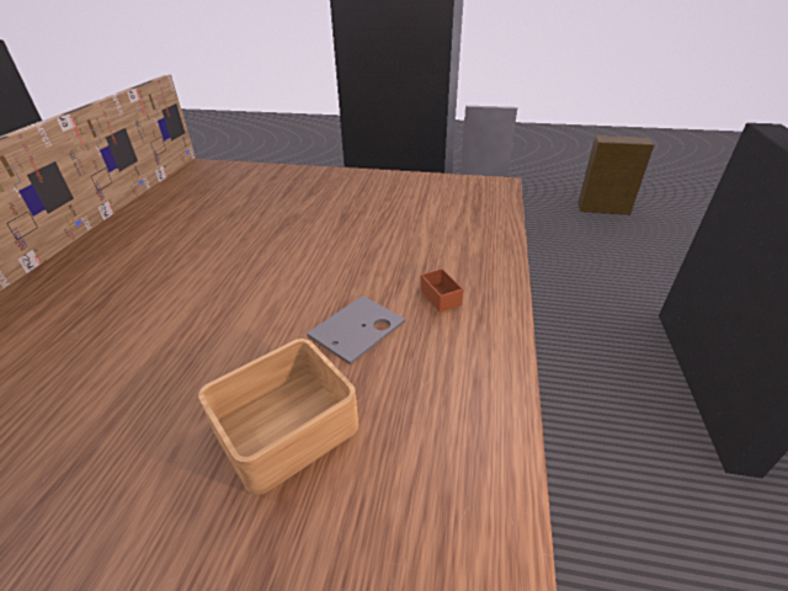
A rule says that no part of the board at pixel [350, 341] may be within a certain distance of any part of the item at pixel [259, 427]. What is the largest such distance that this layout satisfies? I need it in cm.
4.9 cm

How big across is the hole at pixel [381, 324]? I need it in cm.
3.1 cm

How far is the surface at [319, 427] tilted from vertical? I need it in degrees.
1°

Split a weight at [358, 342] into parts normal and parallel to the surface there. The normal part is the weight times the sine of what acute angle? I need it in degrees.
90°

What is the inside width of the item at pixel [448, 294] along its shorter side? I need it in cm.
4.5 cm

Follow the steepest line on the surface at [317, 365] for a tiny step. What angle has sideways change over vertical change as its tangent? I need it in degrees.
1°

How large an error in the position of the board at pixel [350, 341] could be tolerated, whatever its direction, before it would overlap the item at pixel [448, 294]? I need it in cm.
6.9 cm

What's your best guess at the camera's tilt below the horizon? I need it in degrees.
38°

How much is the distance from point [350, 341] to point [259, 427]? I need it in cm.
20.4 cm

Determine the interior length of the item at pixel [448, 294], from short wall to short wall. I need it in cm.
7.2 cm

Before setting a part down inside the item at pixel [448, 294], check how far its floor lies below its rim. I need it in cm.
3.6 cm

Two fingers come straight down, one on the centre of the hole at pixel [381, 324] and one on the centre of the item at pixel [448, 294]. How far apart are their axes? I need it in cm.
14.1 cm

